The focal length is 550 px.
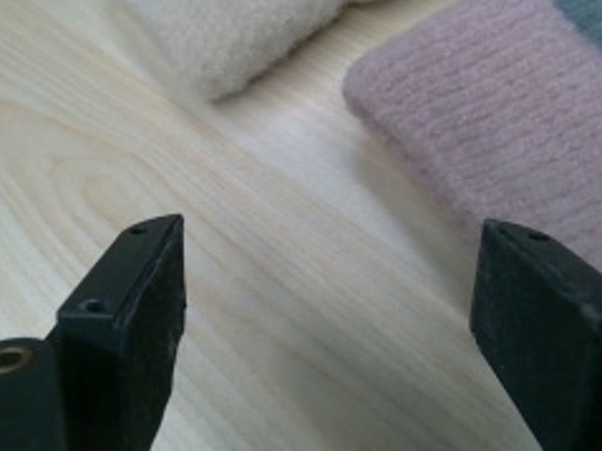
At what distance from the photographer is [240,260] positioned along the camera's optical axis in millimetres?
136

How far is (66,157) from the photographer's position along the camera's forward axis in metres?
0.158

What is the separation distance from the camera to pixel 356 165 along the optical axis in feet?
0.464

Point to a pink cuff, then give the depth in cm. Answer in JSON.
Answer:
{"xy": [550, 127], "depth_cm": 11.7}

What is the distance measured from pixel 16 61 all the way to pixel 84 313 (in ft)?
0.482

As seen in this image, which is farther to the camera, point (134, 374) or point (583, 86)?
point (583, 86)

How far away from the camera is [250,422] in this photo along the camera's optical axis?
122mm

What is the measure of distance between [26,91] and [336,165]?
0.344 ft

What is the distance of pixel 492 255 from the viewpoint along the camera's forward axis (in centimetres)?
8.9

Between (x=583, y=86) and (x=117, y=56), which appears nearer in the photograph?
(x=583, y=86)

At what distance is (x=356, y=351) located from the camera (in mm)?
124

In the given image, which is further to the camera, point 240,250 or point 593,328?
point 240,250

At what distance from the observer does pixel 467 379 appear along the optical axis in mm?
118

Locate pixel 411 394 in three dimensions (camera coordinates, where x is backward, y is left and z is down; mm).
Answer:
(-118, -23, 36)

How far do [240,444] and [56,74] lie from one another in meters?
0.128

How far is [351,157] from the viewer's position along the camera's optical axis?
14.2cm

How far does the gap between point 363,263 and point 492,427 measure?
4.4 cm

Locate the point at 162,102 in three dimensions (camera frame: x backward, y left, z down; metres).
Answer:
(-0.160, 0.041, -0.037)
